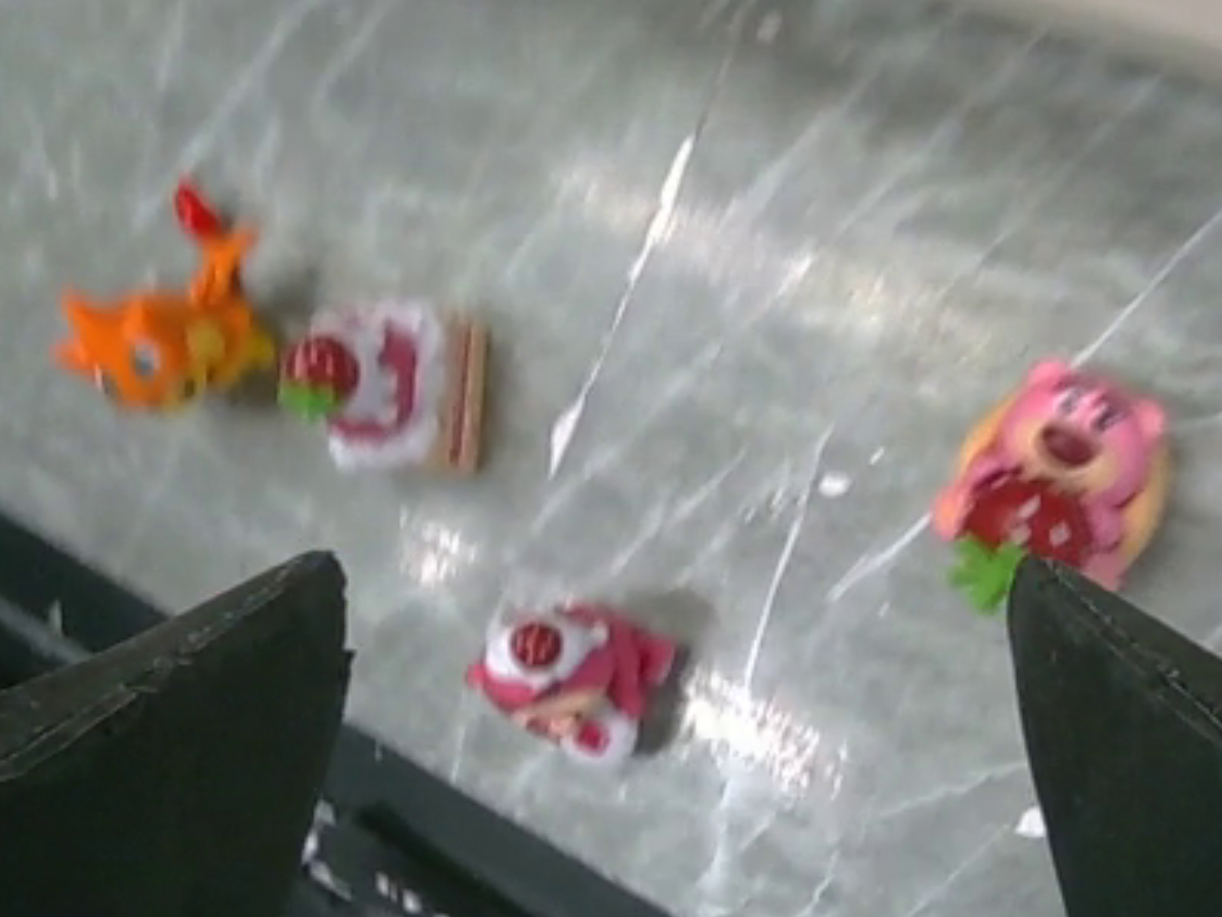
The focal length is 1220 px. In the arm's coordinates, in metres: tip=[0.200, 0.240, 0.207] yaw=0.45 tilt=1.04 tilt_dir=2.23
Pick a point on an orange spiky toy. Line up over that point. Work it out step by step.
Orange spiky toy: at (158, 349)
Where the gripper would land: (954, 587)
Gap right in the image ≈ -0.228 m
Gap up in the image ≈ 0.072 m
Image right, in the arm's axes = (cos(yaw), sin(yaw)) = (cos(0.45), sin(0.45)) = (0.900, 0.435)
Image up, in the arm's axes = (-sin(yaw), cos(yaw)) = (-0.435, 0.900)
Move = gap right × image right + gap up × image up = -0.228 × (0.900, 0.435) + 0.072 × (-0.435, 0.900) = (-0.237, -0.034) m
Goal = tip + move = (0.200, 0.240) + (-0.237, -0.034) = (-0.037, 0.206) m
Length of the move = √((-0.237)² + (-0.034)²) = 0.239 m
Lined up before moving (within 0.02 m)? 0.239 ≥ 0.02, so no
